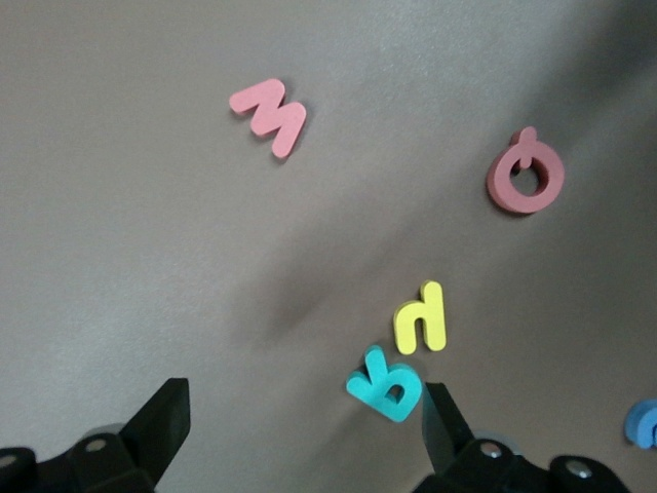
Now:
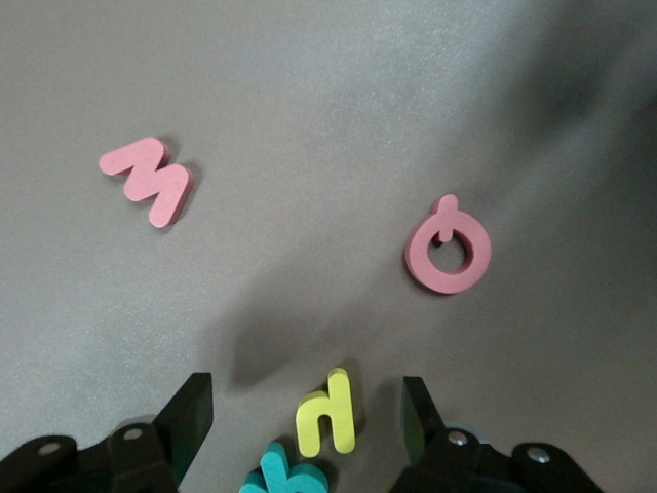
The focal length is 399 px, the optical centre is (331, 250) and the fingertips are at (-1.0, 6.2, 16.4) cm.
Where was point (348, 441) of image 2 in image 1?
[440, 339]
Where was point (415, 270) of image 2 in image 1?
[498, 194]
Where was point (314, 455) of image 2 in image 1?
[411, 352]
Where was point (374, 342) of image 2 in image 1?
[461, 257]
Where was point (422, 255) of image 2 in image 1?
[504, 180]
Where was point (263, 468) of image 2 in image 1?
[367, 364]
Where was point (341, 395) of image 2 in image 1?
[434, 302]
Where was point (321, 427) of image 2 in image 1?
[417, 328]
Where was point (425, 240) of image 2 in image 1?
[507, 168]
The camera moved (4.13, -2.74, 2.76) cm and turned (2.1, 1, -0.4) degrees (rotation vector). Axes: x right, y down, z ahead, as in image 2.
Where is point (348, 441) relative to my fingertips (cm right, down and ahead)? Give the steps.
In image 1: (440, 339)
Lens distortion: small
With the camera's turn undone = (440, 339) rotated by (-2.1, -1, 0.4) degrees = (433, 355)
Disparity in y = 355 - 441 = -86 px
Pixels from centre = 355 - 250 = 105 px
Depth = (focal length * move down - pixels from centre * move ahead) / disparity = (399 * (-2.74) - 105 * 2.76) / (-86) = (-1093.26 - 289.8) / (-86) = -1383.06 / (-86) = 16.1 cm
Right of the camera = (x - centre x) * depth / focal length = (348 - 331) * 16.1 / 399 = 0.7 cm
Down from the camera = (y - centre y) * depth / focal length = (441 - 250) * 16.1 / 399 = 7.7 cm
Offset = (right, down, depth) - fingertips = (0.7, 7.7, 16.1) - (-1.0, 6.2, 16.4) = (1.7, 1.5, -0.3) cm
Is that point where the fingertips would close? maybe
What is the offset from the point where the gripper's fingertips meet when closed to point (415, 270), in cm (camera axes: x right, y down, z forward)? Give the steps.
In image 1: (498, 194)
Lens distortion: small
With the camera's turn undone = (498, 194) rotated by (-2.1, -1, 0.4) degrees = (489, 210)
Disparity in x = 489 - 415 = 74 px
Pixels from centre = 489 - 331 = 158 px
Depth = (focal length * move right - pixels from centre * move ahead) / disparity = (399 * 4.13 - 158 * 2.76) / 74 = (1647.87 - 436.08) / 74 = 1211.79 / 74 = 16.4 cm
Right of the camera = (x - centre x) * depth / focal length = (415 - 331) * 16.4 / 399 = 3.5 cm
Down from the camera = (y - centre y) * depth / focal length = (270 - 250) * 16.4 / 399 = 0.8 cm
Offset = (right, down, depth) - fingertips = (3.5, 0.8, 16.4) - (-1.0, 6.2, 16.4) = (4.5, -5.4, 0.0) cm
Is that point where the fingertips would close? no
